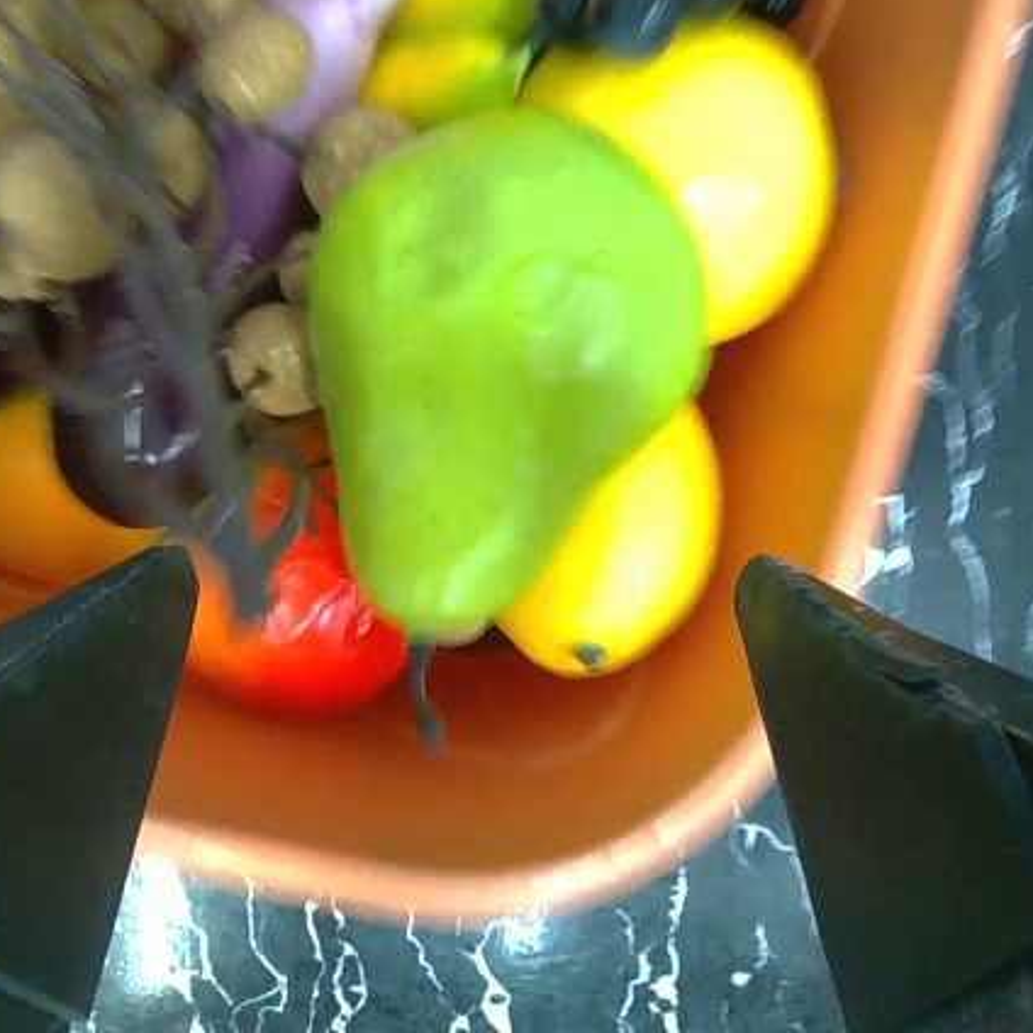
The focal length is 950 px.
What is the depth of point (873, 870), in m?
0.093
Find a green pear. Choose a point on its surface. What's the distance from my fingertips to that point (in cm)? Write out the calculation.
Where the fingertips would meet: at (466, 580), depth ≈ 14.9 cm
Green pear: at (505, 278), depth ≈ 14.5 cm
Ahead = object depth - fingertip depth = 14.5 - 14.9 = -0.4 cm
Right of the fingertips ≈ 0.6 cm
Down from the fingertips ≈ -4.6 cm
Distance = sqrt(ahead^2 + right^2 + down^2) = sqrt((-0.4)^2 + 0.6^2 + (-4.6)^2) = 4.7 cm
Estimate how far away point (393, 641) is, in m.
0.218
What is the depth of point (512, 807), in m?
0.203
